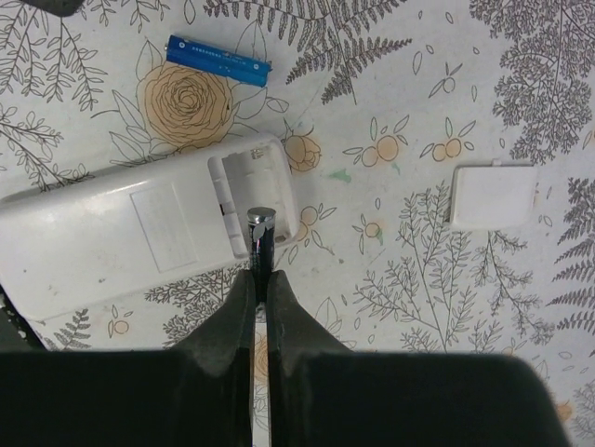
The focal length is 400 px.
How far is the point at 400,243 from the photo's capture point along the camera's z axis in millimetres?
224

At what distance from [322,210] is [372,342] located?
9.1 centimetres

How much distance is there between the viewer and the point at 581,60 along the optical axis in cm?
21.6

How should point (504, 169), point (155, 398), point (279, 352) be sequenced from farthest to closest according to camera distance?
point (504, 169), point (279, 352), point (155, 398)

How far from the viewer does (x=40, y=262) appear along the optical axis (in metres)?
0.160

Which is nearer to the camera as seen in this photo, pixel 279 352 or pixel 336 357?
pixel 336 357

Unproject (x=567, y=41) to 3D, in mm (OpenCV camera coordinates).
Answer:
(133, -90, 211)

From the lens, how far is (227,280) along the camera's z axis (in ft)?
0.672

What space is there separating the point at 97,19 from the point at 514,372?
179mm

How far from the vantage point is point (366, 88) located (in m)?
0.191

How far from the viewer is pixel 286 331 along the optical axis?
8.6 centimetres

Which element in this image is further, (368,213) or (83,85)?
(368,213)

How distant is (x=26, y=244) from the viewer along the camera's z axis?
0.156 meters

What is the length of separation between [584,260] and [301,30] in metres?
0.225

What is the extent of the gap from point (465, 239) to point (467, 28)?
0.109 metres

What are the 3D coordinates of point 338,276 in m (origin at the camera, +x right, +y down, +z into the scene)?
(0.022, 0.029, 0.221)

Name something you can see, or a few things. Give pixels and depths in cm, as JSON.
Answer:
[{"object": "remote control", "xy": [118, 237], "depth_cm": 16.5}, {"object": "tabletop", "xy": [424, 85], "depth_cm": 19.8}]

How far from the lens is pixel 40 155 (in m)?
0.162
